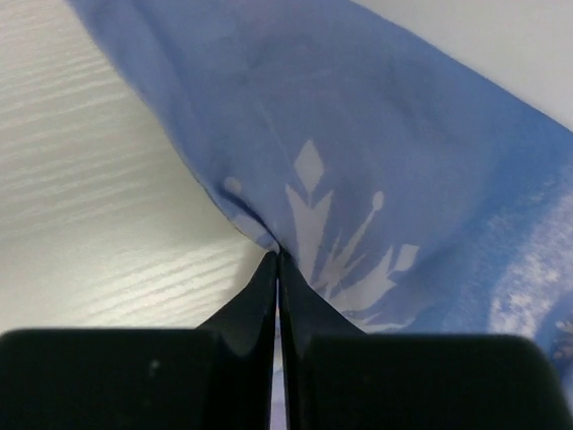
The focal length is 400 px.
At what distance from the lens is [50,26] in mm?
128

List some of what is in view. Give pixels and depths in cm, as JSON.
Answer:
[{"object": "cloth", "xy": [385, 155], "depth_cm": 16.3}]

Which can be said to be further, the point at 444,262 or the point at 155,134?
the point at 444,262

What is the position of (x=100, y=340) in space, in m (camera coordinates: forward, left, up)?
(0.035, 0.016, -0.011)

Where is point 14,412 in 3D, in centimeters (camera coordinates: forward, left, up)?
(3.0, 2.1, -1.5)

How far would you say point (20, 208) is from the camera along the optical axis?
144mm

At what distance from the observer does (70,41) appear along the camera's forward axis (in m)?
0.13

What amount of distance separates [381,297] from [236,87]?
0.11 metres

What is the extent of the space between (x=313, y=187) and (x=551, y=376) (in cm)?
13.1

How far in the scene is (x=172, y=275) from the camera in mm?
164

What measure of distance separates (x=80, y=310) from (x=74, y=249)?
0.03 metres

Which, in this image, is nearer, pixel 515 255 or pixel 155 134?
pixel 155 134

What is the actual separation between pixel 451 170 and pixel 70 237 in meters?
0.16

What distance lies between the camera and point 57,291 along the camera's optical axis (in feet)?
0.51

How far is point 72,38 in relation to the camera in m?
0.13

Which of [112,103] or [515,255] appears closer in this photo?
[112,103]

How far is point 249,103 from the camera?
0.15 meters

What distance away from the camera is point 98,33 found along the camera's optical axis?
130 millimetres
